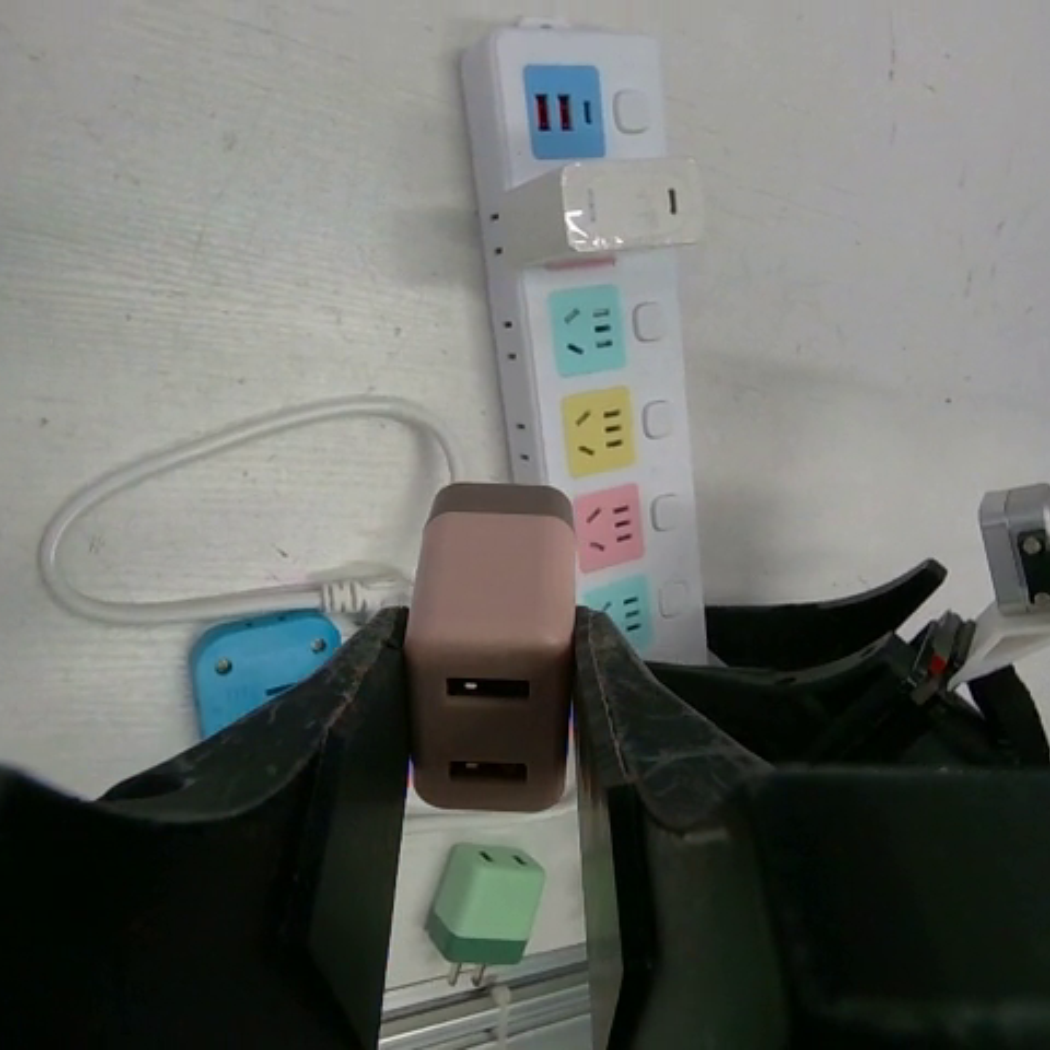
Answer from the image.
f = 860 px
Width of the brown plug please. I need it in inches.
roughly 1.0 in
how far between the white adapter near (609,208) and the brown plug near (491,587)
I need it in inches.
Roughly 7.6 in.
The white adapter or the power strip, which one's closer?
Looks like the white adapter.
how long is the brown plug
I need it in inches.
About 2.2 in.
